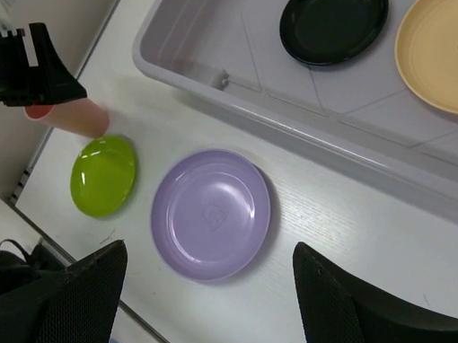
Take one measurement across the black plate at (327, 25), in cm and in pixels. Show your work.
True span ~ 14.4 cm
Edges: (280, 27), (383, 27)
Span in pixels = 383 - 280 = 103 px
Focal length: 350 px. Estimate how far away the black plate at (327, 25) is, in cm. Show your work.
Depth = focal length * true span / span in pixels = 350 * 14.4 / 103 = 48.9 cm
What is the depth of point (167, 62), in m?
0.57
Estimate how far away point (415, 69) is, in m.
0.45
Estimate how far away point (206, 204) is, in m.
0.55
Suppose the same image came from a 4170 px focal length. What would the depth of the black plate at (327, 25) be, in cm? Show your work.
Depth = focal length * true span / span in pixels = 4170 * 14.4 / 103 = 583.0 cm
